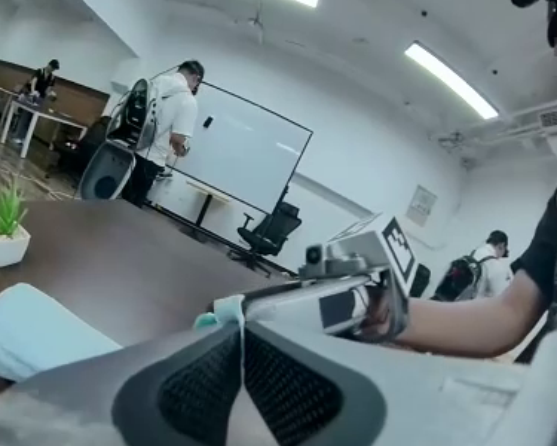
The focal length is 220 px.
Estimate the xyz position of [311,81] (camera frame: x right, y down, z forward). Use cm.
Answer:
(52.4, -199.5, 286.0)

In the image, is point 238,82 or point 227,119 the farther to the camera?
point 238,82

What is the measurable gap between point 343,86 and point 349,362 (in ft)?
11.774

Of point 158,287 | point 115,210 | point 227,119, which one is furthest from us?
point 227,119

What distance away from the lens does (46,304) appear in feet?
0.478

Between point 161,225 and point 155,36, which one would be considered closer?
point 161,225

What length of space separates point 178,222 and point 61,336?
10.160 ft

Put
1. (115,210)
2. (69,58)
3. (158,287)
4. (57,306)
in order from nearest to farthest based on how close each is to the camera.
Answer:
(57,306) < (158,287) < (115,210) < (69,58)

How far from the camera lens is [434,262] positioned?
343.2cm

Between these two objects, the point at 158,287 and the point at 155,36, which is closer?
the point at 158,287

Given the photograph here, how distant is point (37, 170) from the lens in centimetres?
179.6

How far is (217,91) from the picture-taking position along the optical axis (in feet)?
6.050

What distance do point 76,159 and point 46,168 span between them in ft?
1.442

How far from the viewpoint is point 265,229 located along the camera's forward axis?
2.812 meters

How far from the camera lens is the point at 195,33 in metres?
2.552

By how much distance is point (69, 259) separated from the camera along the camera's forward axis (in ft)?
0.881

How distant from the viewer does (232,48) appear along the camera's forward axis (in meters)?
2.662

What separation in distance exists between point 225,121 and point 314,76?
1.810 m

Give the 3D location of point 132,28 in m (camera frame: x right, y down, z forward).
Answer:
(-1.864, -2.654, 1.986)

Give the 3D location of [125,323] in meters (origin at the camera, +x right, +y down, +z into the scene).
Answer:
(-0.199, 0.140, 0.244)

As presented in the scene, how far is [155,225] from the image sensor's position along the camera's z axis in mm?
625

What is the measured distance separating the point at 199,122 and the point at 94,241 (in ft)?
6.020

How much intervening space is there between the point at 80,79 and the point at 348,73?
4.269 metres
